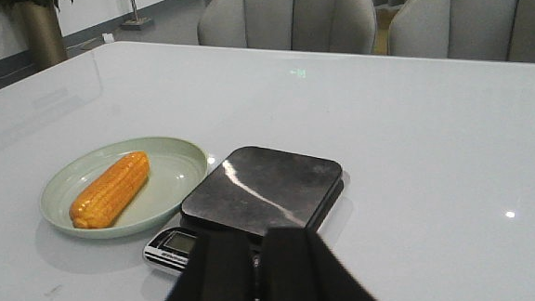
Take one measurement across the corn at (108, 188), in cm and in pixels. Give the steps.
Actual size ≈ 4.5 cm
Edge pixels: (97, 177), (125, 205)
Size in the image = √((125 - 97)² + (205 - 177)²) = 40 px
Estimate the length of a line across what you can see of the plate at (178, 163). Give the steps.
Actual size ≈ 19.3 cm
Edge pixels: (42, 215), (206, 161)
Size in the image = √((206 - 42)² + (215 - 161)²) = 173 px
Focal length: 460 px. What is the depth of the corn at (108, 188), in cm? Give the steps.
Distance = focal length · actual size / size in the image = 460 · 4.5 / 40 = 51.8 cm
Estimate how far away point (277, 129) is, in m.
0.672
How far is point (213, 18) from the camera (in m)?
1.253
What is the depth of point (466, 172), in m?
0.525
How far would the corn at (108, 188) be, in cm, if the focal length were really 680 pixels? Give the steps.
Distance = focal length · actual size / size in the image = 680 · 4.5 / 40 = 76.5 cm
